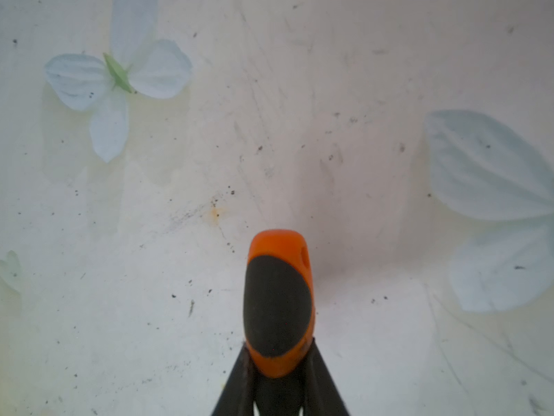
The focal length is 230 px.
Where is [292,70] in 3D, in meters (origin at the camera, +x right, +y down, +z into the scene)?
(0.008, -0.064, 0.118)

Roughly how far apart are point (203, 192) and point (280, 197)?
0.157ft

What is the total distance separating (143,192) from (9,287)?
0.17 metres

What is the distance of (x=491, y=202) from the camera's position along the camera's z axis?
0.10 meters

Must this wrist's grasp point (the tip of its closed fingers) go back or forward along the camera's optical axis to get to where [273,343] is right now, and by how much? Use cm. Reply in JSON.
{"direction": "back", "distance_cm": 1.8}

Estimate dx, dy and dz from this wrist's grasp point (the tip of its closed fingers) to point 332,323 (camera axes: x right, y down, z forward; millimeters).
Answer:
(30, 3, 28)

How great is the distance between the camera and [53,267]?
0.605ft

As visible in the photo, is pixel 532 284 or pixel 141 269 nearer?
pixel 532 284

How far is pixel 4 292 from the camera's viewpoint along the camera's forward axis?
20.7cm

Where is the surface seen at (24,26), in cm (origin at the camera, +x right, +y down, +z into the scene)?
(-17.9, -12.1, 17.3)

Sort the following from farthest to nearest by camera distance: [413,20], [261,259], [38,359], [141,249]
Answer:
[38,359]
[141,249]
[413,20]
[261,259]

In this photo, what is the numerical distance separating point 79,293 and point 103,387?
72mm

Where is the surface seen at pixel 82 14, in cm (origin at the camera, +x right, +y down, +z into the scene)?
(-12.5, -11.6, 15.6)

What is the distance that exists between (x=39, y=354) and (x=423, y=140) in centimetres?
32.4

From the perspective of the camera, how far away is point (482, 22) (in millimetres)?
95

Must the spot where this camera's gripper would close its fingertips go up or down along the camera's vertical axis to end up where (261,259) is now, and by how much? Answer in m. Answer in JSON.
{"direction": "up", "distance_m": 0.038}

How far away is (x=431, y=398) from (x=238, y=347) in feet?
0.34

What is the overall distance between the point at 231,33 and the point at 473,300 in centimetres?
16.8

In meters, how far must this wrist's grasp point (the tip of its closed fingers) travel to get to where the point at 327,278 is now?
0.04

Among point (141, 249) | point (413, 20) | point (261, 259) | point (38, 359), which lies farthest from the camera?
point (38, 359)

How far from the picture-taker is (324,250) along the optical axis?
0.12 metres

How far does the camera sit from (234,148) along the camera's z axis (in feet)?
0.43

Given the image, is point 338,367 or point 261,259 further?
point 338,367

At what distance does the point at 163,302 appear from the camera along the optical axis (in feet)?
0.50

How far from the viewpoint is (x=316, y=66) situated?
0.12 metres

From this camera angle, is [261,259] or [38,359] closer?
[261,259]

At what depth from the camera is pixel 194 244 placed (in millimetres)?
143
